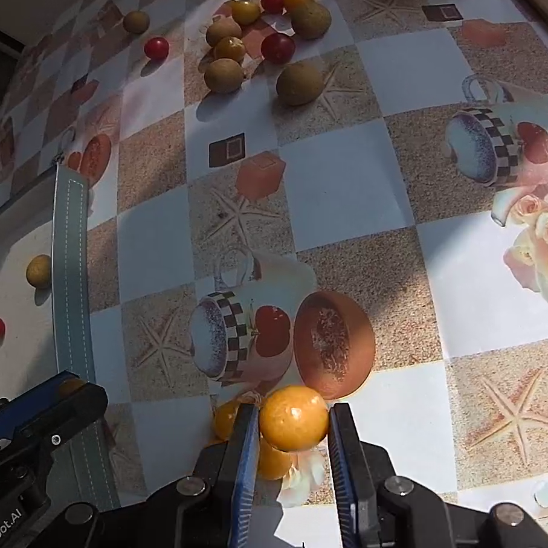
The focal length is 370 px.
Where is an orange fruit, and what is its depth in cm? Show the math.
Position in the image: (292, 412)
Opposite edges: (293, 385), (293, 451)
Size in the image = 451 - 385 = 66 px
True size ≈ 2.1 cm
Depth = focal length · true size / size in the image = 370 · 2.1 / 66 = 11.8 cm
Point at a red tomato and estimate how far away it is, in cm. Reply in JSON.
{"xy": [275, 47], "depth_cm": 18.6}
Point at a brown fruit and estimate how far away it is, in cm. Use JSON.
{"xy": [299, 86], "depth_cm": 17.6}
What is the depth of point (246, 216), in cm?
20.3
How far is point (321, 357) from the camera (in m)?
0.183
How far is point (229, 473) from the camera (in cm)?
8.0
